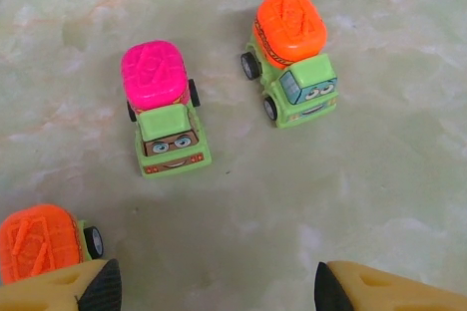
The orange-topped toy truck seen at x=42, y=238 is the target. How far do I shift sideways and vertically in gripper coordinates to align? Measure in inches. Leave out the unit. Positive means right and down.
-2.3, 0.8

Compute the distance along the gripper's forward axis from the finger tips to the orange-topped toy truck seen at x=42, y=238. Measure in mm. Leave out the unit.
26

